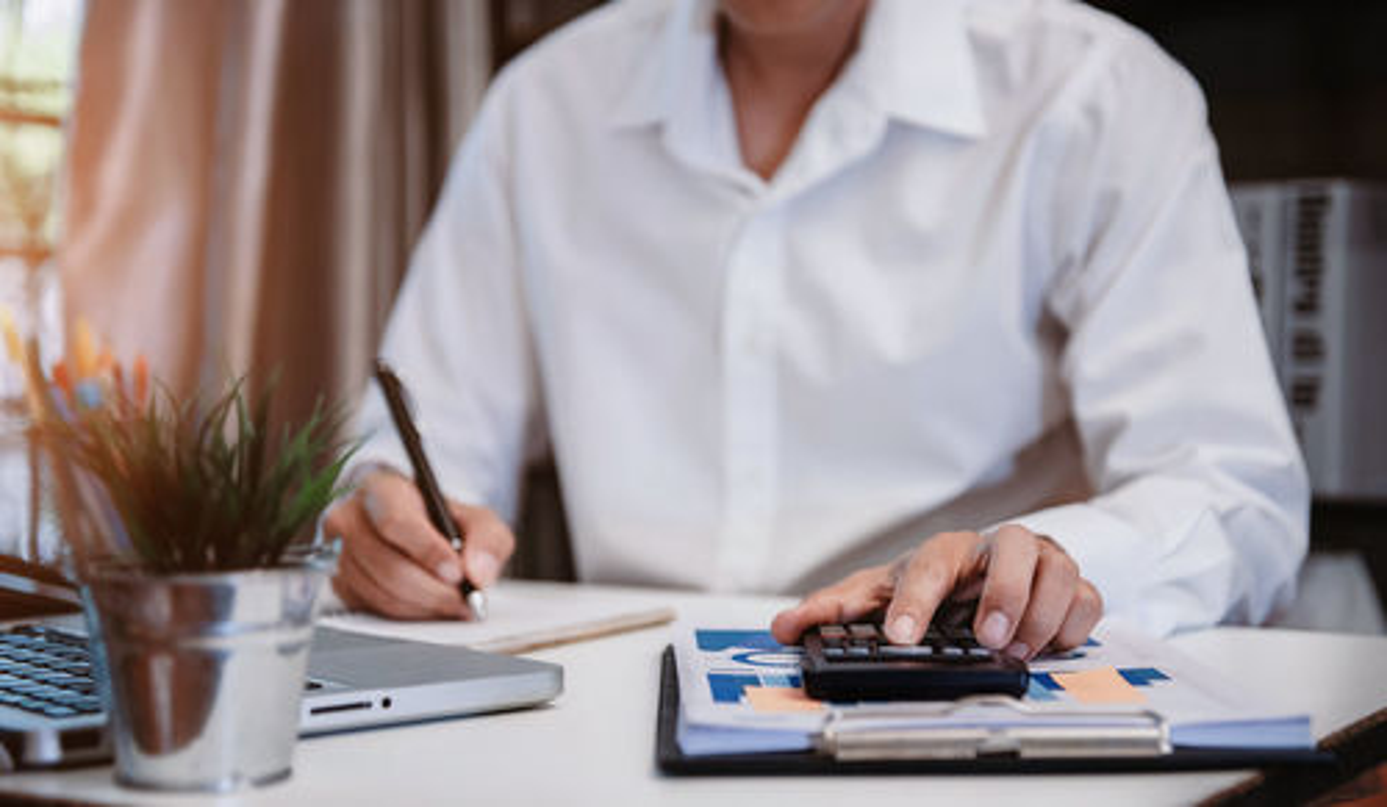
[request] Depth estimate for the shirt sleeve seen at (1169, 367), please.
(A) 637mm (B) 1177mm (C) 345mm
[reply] (B) 1177mm
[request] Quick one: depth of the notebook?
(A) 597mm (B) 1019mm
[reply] (B) 1019mm
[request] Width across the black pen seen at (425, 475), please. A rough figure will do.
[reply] 9mm
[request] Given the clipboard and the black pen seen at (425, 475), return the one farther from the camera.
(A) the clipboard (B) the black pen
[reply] (B) the black pen
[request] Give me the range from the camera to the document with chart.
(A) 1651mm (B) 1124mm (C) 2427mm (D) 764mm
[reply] (D) 764mm
